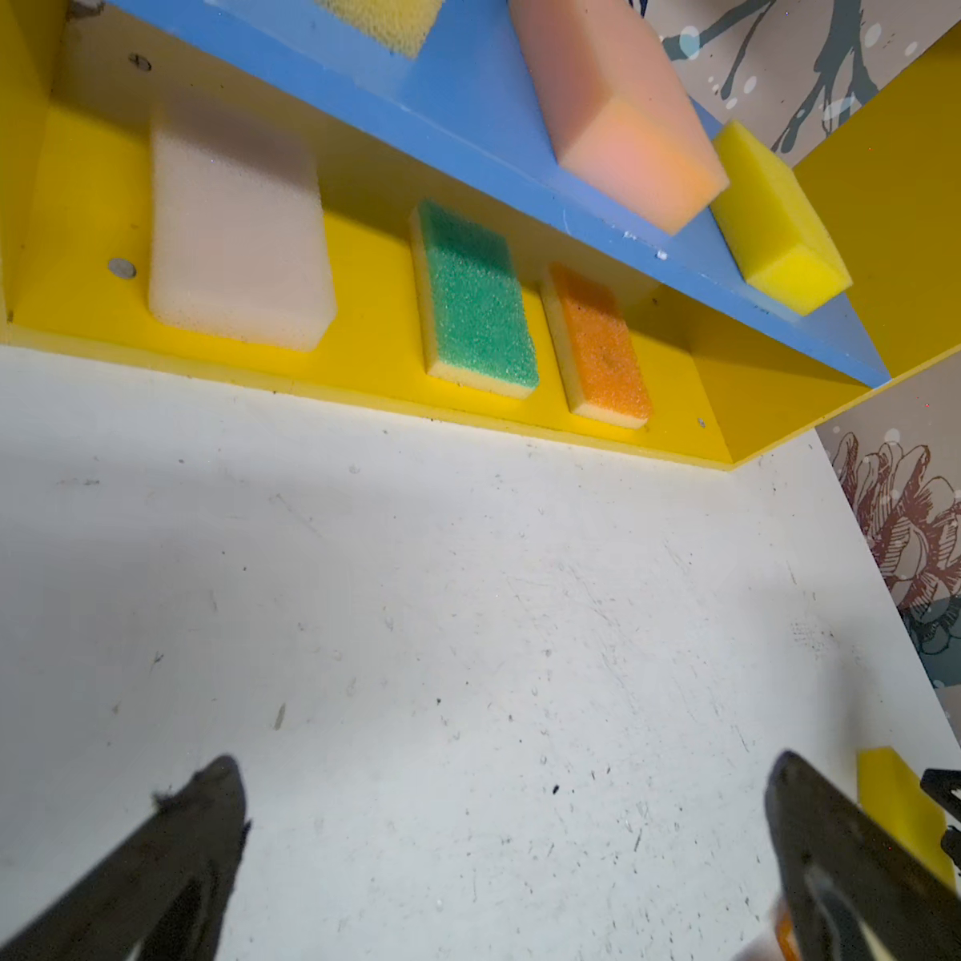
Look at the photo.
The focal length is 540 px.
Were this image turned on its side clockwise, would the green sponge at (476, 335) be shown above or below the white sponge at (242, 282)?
Below.
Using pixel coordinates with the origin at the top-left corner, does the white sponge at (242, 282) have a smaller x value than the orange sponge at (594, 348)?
Yes.
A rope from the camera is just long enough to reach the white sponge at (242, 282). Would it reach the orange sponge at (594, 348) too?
No.
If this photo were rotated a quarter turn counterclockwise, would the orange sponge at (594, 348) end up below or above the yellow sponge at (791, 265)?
Below.
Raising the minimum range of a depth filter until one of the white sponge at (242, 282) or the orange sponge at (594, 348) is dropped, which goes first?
The white sponge.
